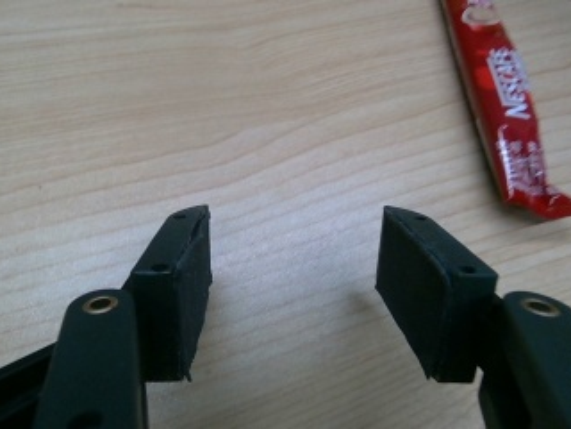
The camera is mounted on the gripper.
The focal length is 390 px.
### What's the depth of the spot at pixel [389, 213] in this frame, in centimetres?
9.3 centimetres

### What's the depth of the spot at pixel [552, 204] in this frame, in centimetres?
12.9 centimetres

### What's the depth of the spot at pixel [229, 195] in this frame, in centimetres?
13.1 centimetres

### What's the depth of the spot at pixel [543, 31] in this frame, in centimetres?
19.6 centimetres

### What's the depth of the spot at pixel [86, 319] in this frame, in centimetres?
6.0 centimetres

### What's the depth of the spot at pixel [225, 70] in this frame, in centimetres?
16.2 centimetres

